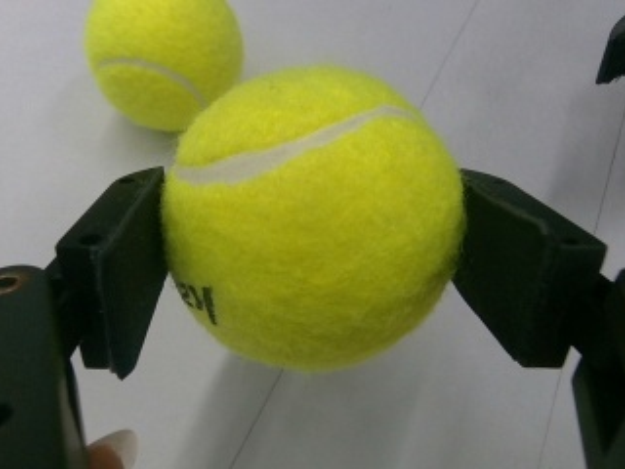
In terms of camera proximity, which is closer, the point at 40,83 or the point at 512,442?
the point at 512,442

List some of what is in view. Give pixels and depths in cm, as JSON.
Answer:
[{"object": "held ball", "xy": [163, 59], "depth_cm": 15.4}]

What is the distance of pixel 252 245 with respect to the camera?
82mm

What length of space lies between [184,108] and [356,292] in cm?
12.4

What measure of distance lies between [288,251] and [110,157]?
149 millimetres

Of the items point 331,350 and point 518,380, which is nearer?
point 331,350

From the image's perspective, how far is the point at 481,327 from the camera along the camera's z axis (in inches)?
6.79

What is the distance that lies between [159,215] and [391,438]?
0.368 ft

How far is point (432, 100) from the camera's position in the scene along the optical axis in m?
0.226

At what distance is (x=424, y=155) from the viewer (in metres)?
0.089

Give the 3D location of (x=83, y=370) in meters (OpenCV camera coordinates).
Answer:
(-0.084, 0.050, 0.148)

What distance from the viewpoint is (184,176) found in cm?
9.0

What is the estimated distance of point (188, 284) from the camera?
9.4 centimetres

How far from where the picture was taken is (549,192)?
0.675ft

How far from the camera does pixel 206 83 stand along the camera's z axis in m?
0.167

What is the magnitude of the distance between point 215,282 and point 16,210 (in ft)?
0.463

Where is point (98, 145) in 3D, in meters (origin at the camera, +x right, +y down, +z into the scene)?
(-0.102, -0.043, 0.195)

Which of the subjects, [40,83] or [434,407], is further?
[40,83]
